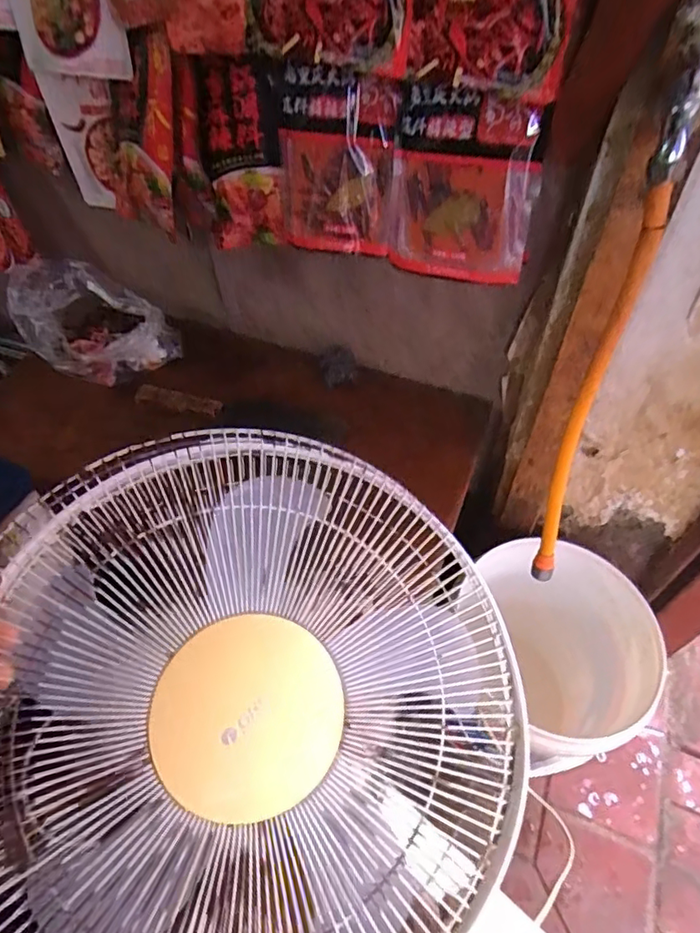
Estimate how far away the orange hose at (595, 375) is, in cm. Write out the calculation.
Opposite edges: (664, 180), (535, 578)
Actual size ≈ 38.1 cm
Apparent size = √((664 − 535)² + (578 − 180)²) = 418 px
Focal length ≈ 550 px
Depth = focal length × actual size ÷ apparent size = 550 × 38.1 ÷ 418 = 50.1 cm
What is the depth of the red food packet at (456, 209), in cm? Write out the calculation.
Opposite edges: (390, 213), (532, 213)
Actual size ≈ 16.5 cm
Apparent size = 532 − 390 = 142 px
Depth = focal length × actual size ÷ apparent size = 550 × 16.5 ÷ 142 = 63.9 cm
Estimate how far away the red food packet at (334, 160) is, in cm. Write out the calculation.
Opposite edges: (342, 69), (325, 251)
Actual size ≈ 22.0 cm
Apparent size = √((342 − 325)² + (251 − 69)²) = 183 px
Depth = focal length × actual size ÷ apparent size = 550 × 22.0 ÷ 183 = 66.1 cm
